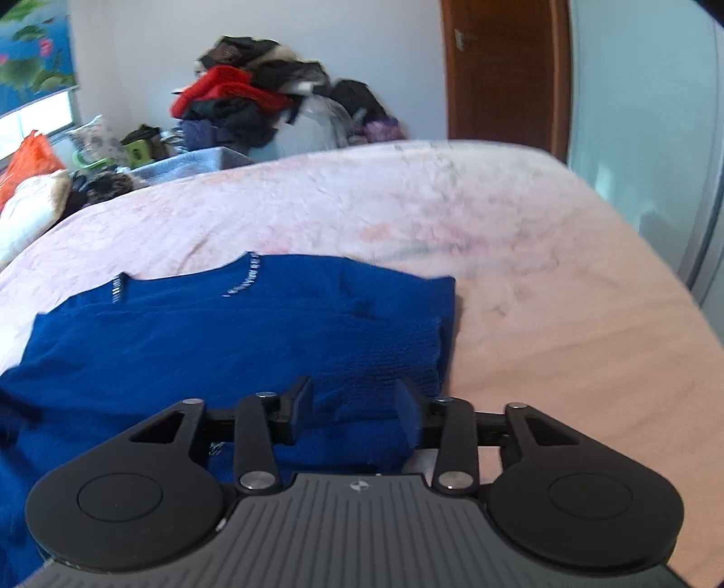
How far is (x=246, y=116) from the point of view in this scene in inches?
58.83

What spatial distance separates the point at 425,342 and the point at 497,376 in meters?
0.05

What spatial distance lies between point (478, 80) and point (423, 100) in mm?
408

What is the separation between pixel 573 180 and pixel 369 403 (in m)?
0.46

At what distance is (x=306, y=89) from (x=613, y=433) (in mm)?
2042

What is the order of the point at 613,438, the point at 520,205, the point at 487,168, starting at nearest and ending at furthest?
the point at 613,438
the point at 520,205
the point at 487,168

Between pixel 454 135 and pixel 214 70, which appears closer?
pixel 214 70

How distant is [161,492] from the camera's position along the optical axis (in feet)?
0.15

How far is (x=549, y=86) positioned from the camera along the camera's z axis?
5.431 feet

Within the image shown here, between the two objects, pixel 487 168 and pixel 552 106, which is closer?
pixel 487 168

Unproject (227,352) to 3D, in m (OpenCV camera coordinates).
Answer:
(-0.088, 0.033, 0.214)

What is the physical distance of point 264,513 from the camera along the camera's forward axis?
0.05 m

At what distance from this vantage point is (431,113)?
1994 millimetres

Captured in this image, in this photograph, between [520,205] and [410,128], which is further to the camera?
[410,128]

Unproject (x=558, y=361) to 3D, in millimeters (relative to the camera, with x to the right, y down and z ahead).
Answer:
(126, 37, 184)

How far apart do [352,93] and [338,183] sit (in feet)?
5.72

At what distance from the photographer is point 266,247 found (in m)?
0.35

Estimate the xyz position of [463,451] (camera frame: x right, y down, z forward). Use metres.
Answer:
(0.023, 0.032, 0.067)

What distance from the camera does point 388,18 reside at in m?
1.60

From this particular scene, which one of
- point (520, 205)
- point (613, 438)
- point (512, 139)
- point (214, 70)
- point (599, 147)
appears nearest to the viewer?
point (613, 438)

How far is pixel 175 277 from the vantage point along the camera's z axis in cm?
31.6

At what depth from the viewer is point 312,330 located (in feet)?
0.72

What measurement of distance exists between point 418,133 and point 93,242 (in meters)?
2.14
